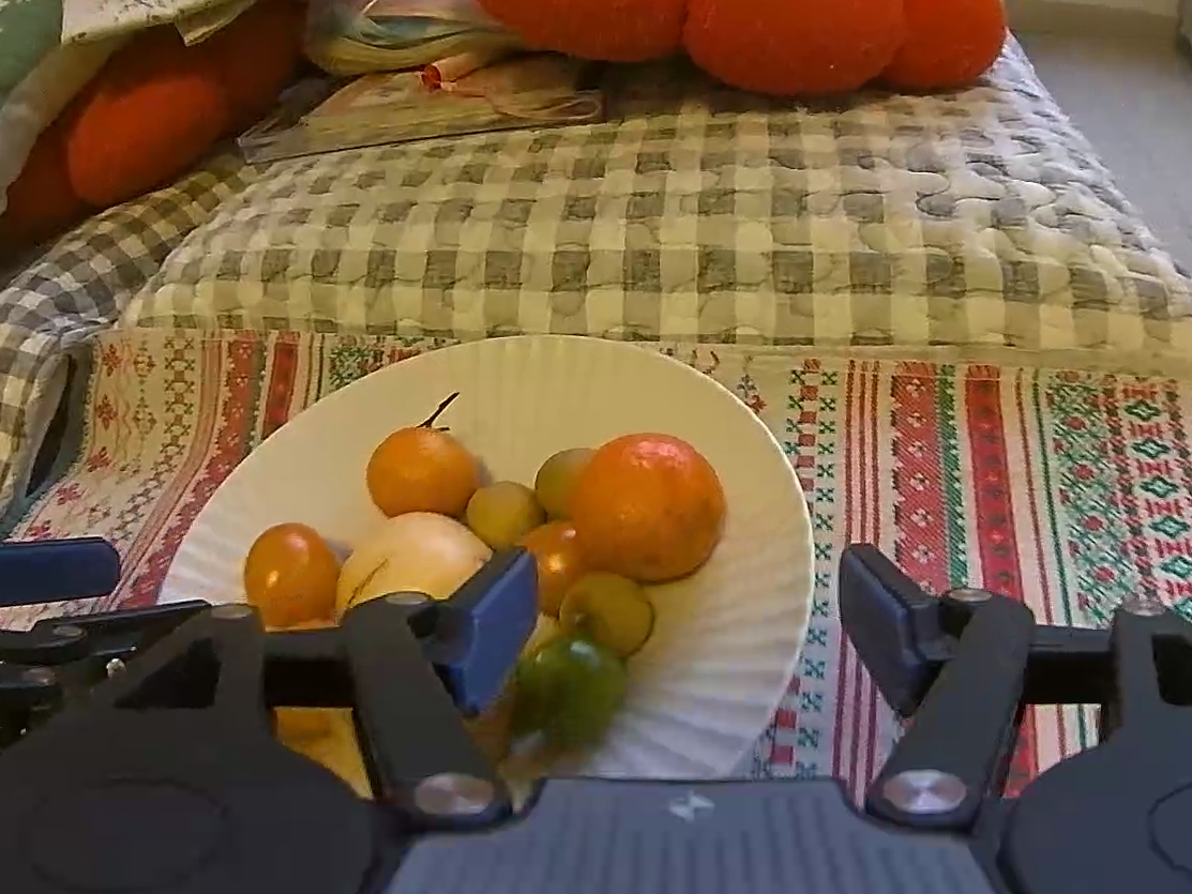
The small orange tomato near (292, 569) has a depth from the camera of 222mm.
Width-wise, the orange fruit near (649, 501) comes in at 42mm.
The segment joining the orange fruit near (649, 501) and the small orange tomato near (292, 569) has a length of 116mm.
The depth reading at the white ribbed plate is 197mm.
